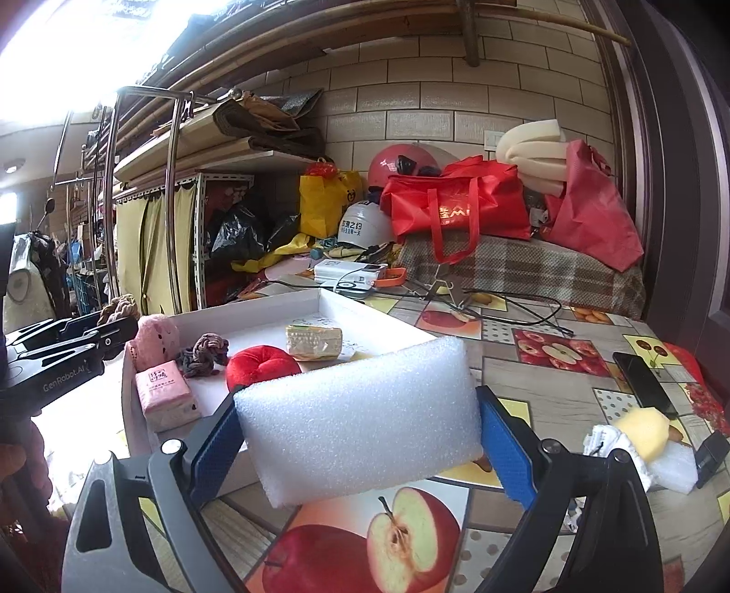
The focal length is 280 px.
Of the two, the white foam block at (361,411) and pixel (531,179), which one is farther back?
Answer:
Probably pixel (531,179).
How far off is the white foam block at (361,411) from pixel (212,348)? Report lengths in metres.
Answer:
Just about 0.229 metres.
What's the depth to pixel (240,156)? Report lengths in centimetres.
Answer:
Roughly 72.6 centimetres from the viewpoint.
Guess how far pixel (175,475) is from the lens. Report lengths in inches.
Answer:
About 2.1 inches from the camera.
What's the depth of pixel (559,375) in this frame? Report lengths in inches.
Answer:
Pixel (559,375) sits about 11.3 inches away.
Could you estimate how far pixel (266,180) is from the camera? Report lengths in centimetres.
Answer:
Close to 115.7 centimetres.
